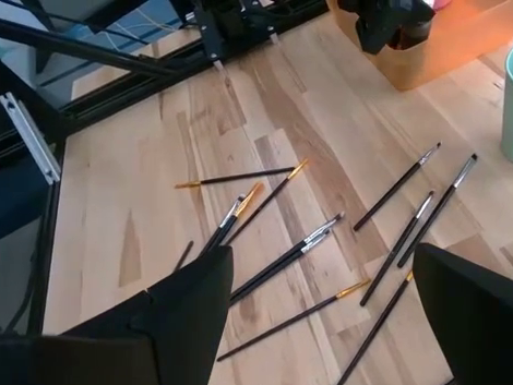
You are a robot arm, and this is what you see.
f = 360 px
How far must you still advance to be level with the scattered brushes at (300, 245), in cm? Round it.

Roughly 24 centimetres.

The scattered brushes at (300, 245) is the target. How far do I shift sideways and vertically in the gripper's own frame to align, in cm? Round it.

1 centimetre left; 13 centimetres down.

